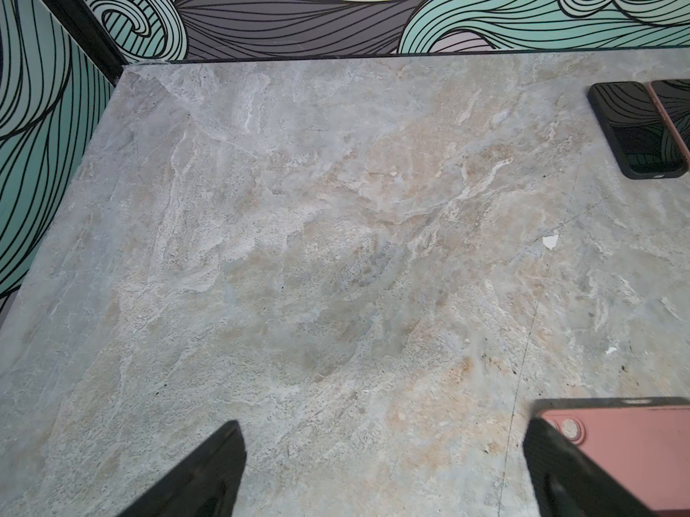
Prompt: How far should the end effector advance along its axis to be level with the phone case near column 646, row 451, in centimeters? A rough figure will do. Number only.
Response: 8

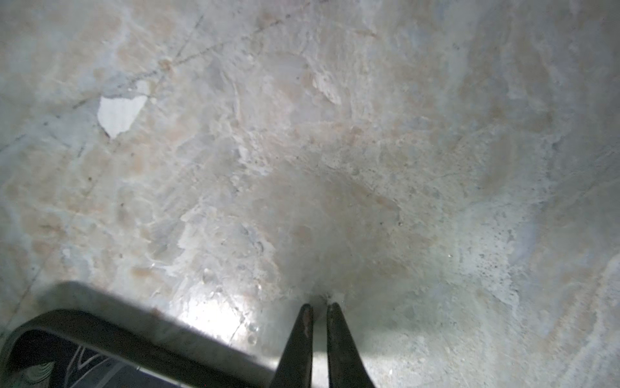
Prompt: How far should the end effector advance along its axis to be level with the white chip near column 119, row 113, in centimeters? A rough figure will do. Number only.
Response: 3

